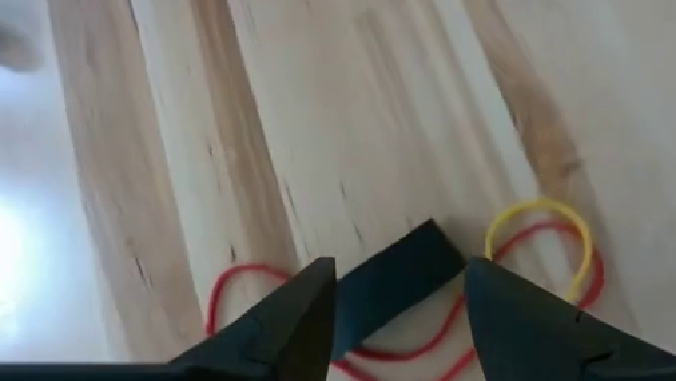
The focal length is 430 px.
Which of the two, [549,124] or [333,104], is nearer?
[549,124]

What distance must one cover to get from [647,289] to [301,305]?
0.11m

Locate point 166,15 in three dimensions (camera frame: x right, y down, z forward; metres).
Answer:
(-0.074, -0.076, 0.195)

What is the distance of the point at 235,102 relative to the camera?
7.01 inches

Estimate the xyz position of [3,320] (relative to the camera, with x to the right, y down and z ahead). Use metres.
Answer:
(-0.145, 0.056, 0.194)

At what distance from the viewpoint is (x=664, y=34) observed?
0.14m

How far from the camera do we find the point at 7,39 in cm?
22.0

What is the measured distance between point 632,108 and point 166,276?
17.9cm

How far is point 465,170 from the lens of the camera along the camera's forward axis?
0.15 m

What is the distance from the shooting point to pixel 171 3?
195 mm

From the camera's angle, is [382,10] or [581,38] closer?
[581,38]

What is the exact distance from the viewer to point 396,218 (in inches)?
5.98

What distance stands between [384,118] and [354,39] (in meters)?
0.03

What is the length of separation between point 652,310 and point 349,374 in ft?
0.33

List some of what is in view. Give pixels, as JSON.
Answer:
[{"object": "black band", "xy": [390, 286]}]

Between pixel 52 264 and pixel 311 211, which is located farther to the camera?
pixel 52 264

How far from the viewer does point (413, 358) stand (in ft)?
0.47

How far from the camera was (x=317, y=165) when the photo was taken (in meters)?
0.16
